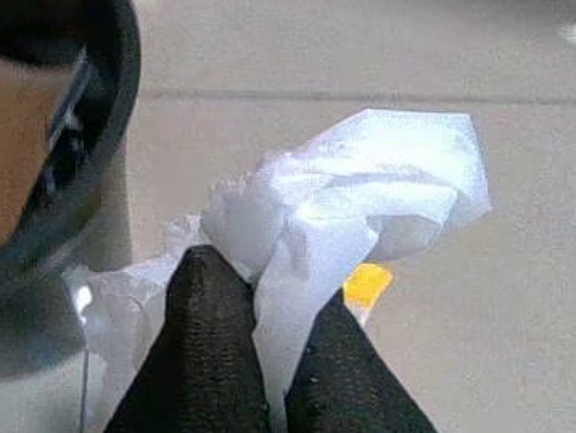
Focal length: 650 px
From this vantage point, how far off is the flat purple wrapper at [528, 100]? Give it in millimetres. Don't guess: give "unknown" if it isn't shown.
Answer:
unknown
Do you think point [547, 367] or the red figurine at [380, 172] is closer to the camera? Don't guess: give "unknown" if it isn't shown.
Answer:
unknown
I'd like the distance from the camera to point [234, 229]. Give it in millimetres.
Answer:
83 mm
